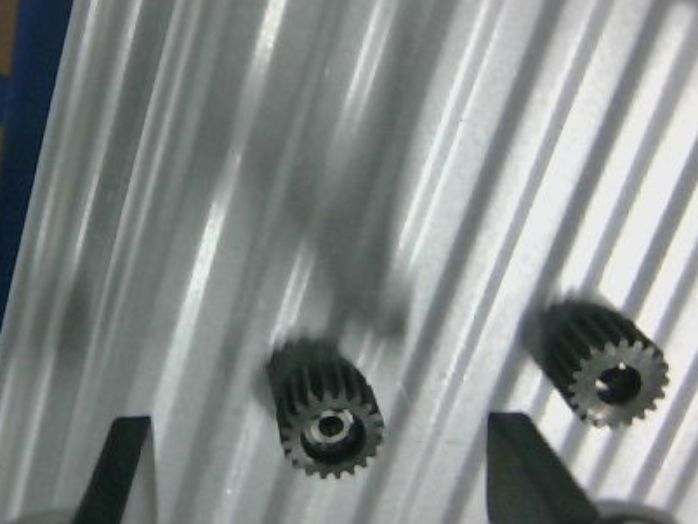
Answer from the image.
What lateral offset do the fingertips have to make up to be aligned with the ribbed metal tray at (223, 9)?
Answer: Left 18 millimeters
